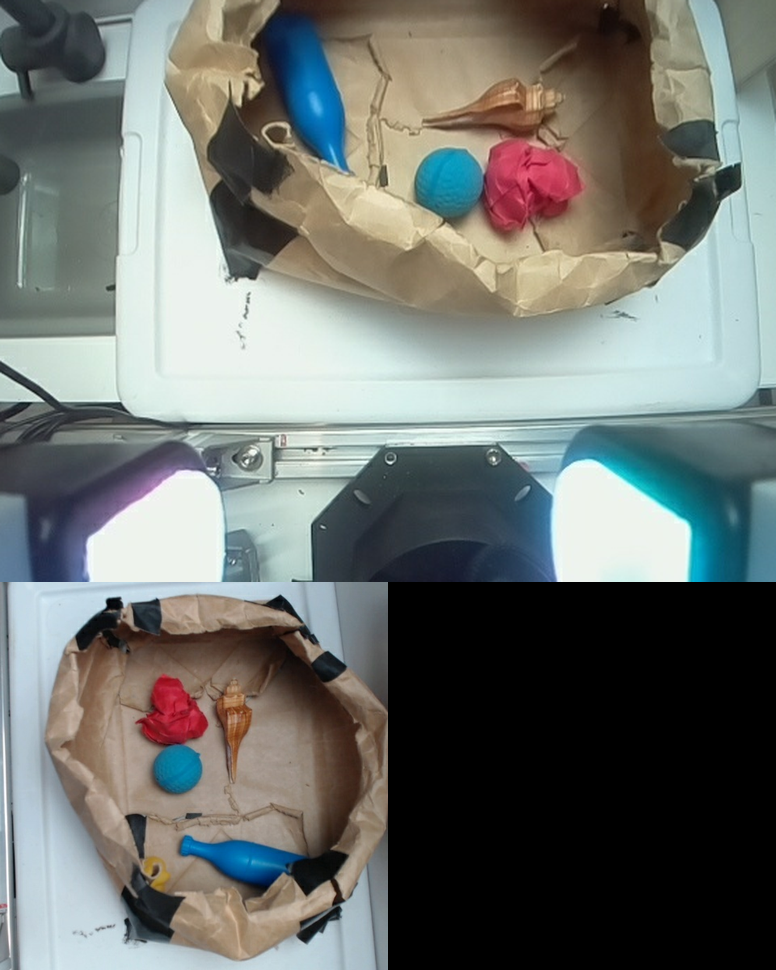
What depth would a depth sensor at the camera report for the spot at pixel column 156, row 106, in cm?

Approx. 28.8 cm.

What depth would a depth sensor at the camera report for the ball at pixel column 449, row 182, in cm?

Approx. 26.4 cm.

What depth would a depth sensor at the camera report for the spot at pixel column 638, row 409, in cm?

Approx. 27.4 cm.

What depth would a depth sensor at the camera report for the spot at pixel column 80, row 325, in cm?

Approx. 29.0 cm.

What depth would a depth sensor at the camera report for the spot at pixel column 522, row 208, in cm?

Approx. 26.3 cm.

What depth would a depth sensor at the camera report for the spot at pixel column 204, row 32, in cm?

Approx. 18.8 cm.

